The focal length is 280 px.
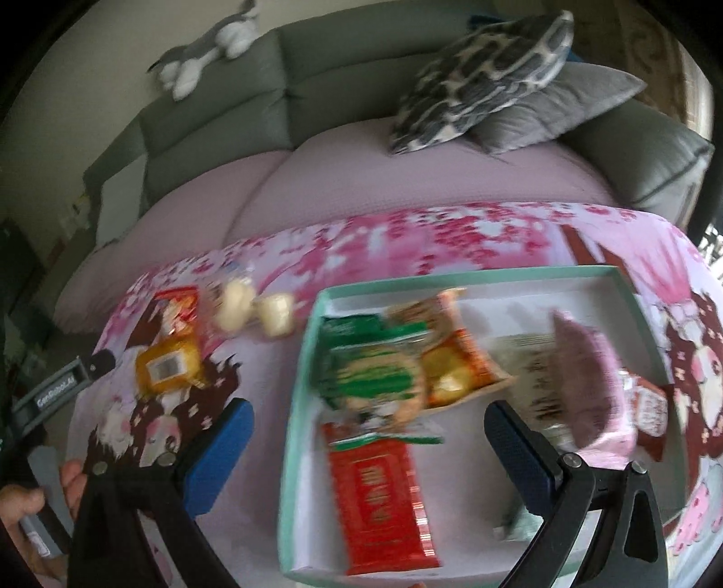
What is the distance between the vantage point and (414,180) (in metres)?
0.377

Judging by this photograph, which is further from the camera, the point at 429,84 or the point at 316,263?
the point at 429,84

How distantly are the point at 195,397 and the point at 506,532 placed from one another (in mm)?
295

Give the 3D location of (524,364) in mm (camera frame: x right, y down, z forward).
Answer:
(112, 32, 172)

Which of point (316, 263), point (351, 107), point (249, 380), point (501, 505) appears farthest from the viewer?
point (351, 107)

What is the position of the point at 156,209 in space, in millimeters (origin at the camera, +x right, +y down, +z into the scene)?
(-795, -416, 768)

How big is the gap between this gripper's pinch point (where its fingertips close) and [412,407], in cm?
3.8

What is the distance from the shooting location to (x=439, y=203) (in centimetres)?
34.4

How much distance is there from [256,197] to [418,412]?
0.534m

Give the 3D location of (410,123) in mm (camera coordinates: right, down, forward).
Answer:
(77, -344, 397)

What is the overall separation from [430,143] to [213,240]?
461 millimetres

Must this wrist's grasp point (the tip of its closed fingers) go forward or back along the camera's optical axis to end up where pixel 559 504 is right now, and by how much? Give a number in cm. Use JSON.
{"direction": "back", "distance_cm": 8.3}

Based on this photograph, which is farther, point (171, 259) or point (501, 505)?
point (171, 259)

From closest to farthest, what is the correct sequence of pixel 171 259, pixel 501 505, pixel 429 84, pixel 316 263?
pixel 501 505 < pixel 316 263 < pixel 429 84 < pixel 171 259

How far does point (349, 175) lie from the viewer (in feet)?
1.405

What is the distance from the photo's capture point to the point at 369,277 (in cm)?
27.8

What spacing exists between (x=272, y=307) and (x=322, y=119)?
2.535ft

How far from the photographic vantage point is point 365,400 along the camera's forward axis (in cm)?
15.7

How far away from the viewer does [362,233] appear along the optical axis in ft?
1.063

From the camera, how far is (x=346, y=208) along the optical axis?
0.384m

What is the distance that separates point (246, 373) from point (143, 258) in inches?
23.71

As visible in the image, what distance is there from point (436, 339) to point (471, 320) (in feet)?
0.207

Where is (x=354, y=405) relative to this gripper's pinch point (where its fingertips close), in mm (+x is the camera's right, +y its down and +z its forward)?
(-8, 14, 28)

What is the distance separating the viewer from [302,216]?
1.316 feet

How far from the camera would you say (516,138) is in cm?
34.8

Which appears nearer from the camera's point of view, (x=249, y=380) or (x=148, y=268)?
(x=249, y=380)

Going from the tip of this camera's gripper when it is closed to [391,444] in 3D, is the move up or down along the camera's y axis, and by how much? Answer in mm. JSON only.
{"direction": "down", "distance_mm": 46}
